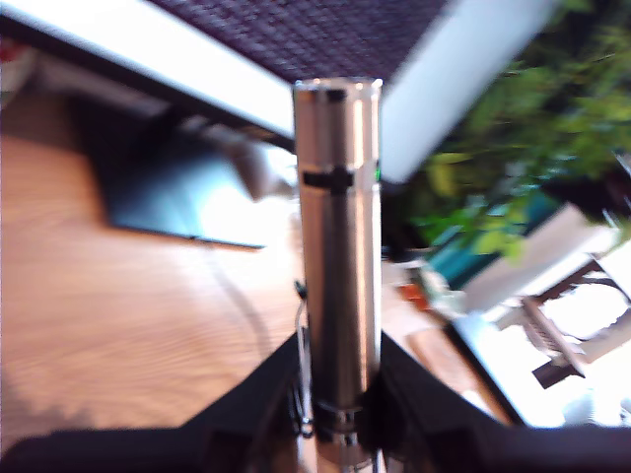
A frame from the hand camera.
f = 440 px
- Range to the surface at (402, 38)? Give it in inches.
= 16.8
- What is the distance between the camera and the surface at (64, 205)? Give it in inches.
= 14.1
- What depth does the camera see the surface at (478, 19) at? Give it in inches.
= 18.3
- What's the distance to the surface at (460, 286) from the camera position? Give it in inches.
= 91.6
